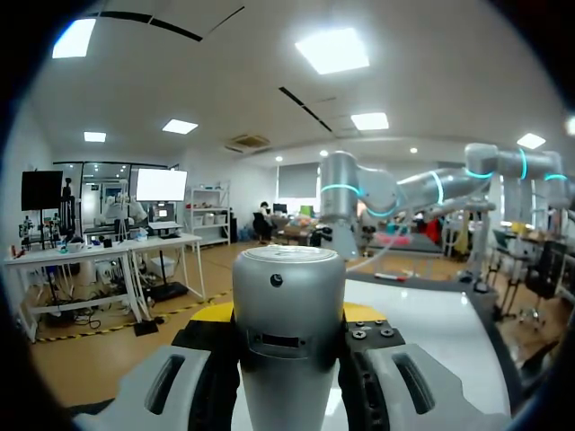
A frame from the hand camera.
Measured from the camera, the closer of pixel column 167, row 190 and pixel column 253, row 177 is pixel column 167, row 190.
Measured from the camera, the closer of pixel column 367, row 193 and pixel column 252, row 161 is pixel column 367, row 193.
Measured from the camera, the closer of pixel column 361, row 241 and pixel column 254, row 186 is pixel column 361, row 241.
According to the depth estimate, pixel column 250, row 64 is 1.51 m from the camera.
